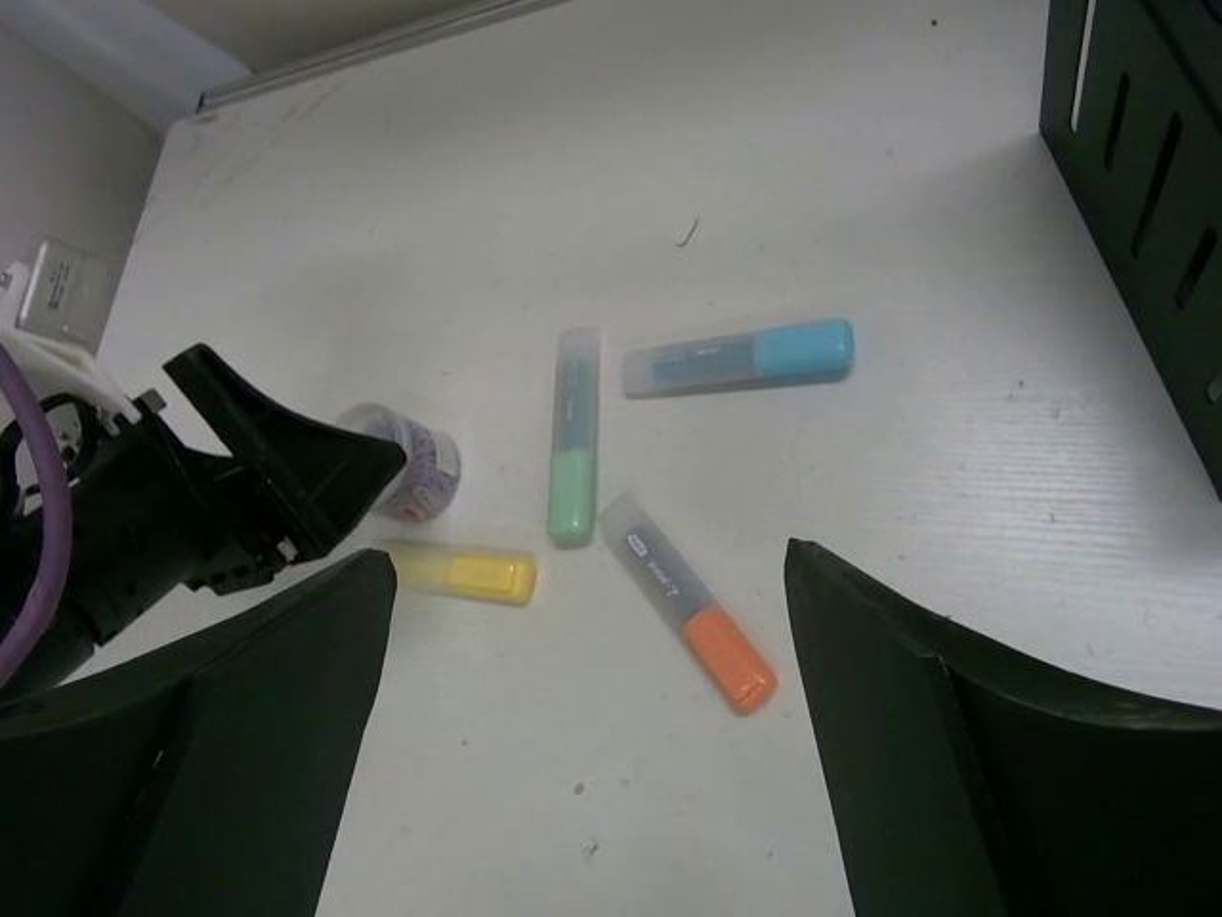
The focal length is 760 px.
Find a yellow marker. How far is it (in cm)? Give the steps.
Pixel: (485, 574)
Edge pixels: (455, 594), (461, 546)
Apparent size = √((461 - 455)² + (594 - 546)²) = 48 px
Physical size ≈ 2.7 cm
Depth = focal length × physical size / apparent size = 760 × 2.7 / 48 = 42.8 cm
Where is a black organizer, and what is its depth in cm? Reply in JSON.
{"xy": [1131, 125], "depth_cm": 25.0}
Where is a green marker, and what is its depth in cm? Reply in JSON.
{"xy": [575, 430], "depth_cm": 39.7}
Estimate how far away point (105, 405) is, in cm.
28.7
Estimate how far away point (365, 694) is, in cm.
13.3
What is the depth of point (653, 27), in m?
0.47
